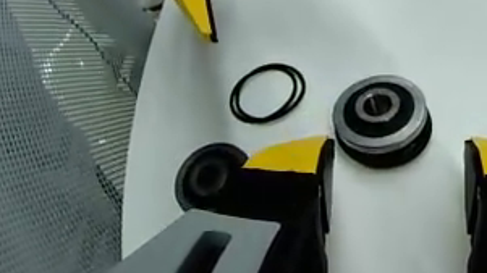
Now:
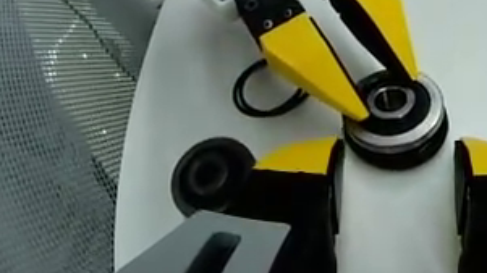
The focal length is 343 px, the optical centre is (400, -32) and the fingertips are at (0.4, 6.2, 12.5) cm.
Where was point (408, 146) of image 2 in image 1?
[395, 147]
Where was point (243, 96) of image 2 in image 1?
[239, 103]
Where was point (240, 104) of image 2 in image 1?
[236, 111]
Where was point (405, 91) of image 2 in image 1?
[390, 96]
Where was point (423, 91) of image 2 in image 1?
[407, 95]
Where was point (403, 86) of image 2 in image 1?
[389, 91]
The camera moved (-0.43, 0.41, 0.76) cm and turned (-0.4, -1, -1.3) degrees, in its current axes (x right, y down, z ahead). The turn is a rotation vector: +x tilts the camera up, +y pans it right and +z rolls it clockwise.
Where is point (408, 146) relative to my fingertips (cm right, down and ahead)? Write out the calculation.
Match in image 1: (395, 147)
Lens distortion: too large to triangulate
Depth ≈ 11.5 cm
Right of the camera ≈ 0.3 cm
Down from the camera ≈ 6.6 cm
Offset = (right, down, depth) - fingertips = (0.3, 6.6, 11.5) - (0.4, 6.2, 12.5) = (-0.1, 0.4, -1.0) cm
Would closing now pinch that exact spot? yes
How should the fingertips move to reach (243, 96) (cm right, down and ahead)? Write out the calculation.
Match in image 1: (239, 103)
Lens distortion: too large to triangulate
Depth ≈ 16.3 cm
Right of the camera ≈ -8.5 cm
Down from the camera ≈ 6.9 cm
Offset = (right, down, depth) - fingertips = (-8.5, 6.9, 16.3) - (0.4, 6.2, 12.5) = (-8.9, 0.7, 3.8) cm
Would closing now pinch that exact spot? no
